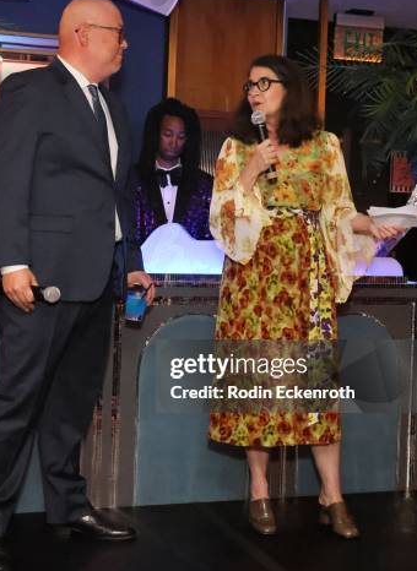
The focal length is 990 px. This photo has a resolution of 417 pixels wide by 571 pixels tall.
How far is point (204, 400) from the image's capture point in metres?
3.51

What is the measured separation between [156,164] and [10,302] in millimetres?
2778

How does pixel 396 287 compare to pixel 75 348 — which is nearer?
pixel 75 348

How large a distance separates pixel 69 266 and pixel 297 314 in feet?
2.54

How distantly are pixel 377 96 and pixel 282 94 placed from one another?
1.12 m

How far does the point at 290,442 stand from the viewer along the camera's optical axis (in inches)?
124

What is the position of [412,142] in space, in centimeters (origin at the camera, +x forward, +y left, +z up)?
(397, -82, 58)

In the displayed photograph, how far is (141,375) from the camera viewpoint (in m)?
3.42

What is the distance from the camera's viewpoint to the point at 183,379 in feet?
11.4

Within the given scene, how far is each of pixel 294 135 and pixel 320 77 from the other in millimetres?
3777

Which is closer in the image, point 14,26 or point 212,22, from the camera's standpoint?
point 14,26

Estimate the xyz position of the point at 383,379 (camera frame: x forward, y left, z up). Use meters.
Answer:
(3.74, -0.66, -0.35)

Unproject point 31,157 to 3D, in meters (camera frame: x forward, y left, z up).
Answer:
(2.69, 0.49, 0.35)

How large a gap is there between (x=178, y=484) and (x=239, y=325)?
0.69 metres

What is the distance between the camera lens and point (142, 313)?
10.5 ft

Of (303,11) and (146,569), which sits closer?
(146,569)

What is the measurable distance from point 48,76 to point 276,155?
71 cm

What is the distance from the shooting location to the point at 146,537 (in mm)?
3122

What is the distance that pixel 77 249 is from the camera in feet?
9.16

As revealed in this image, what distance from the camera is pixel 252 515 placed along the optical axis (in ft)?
10.7

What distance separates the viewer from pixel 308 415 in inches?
125

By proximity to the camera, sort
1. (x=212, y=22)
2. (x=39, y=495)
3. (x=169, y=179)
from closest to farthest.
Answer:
(x=39, y=495) → (x=169, y=179) → (x=212, y=22)

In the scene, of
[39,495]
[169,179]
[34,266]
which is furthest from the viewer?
[169,179]
